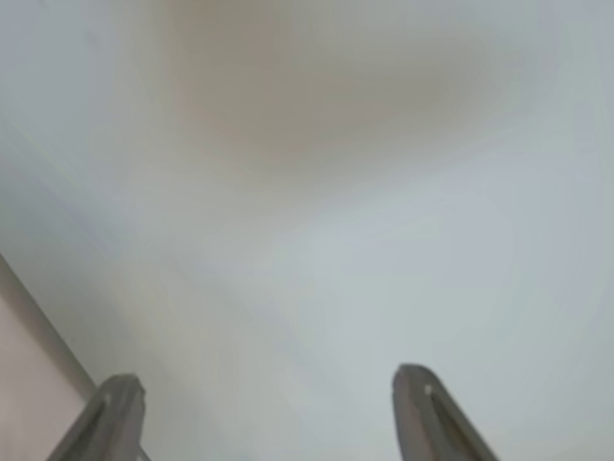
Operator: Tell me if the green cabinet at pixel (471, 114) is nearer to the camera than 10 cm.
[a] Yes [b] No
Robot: b
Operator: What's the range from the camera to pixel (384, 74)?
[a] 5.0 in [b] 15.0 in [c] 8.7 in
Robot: c
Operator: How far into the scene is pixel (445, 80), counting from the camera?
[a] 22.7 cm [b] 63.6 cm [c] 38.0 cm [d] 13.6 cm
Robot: a
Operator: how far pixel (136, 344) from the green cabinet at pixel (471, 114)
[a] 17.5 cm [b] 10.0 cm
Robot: a
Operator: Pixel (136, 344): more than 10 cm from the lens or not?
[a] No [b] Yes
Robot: b
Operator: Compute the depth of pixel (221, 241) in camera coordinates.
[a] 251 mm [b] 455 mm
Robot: a
